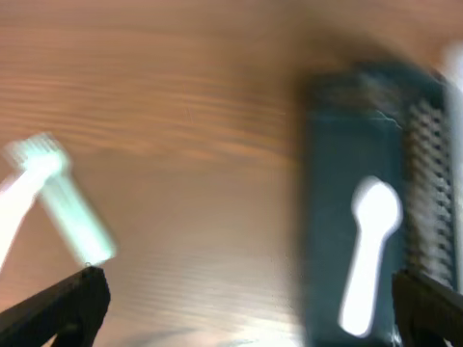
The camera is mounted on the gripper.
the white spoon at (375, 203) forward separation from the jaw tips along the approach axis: 21.9 cm
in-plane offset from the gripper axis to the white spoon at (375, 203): 14.0 cm to the right and 10.6 cm down
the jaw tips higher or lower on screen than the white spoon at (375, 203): lower
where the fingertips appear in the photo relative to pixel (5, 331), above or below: above
